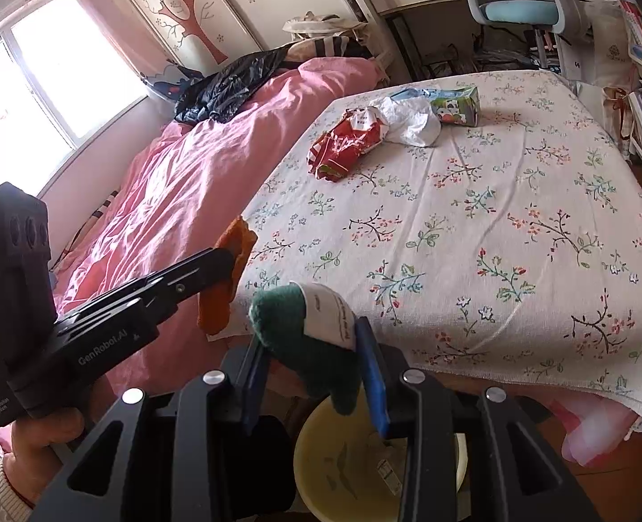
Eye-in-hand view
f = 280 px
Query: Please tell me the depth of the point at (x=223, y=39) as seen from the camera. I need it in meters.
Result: 1.152
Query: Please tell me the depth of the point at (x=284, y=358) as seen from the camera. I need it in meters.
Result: 0.100
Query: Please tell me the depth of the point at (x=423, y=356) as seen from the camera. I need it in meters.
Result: 0.196
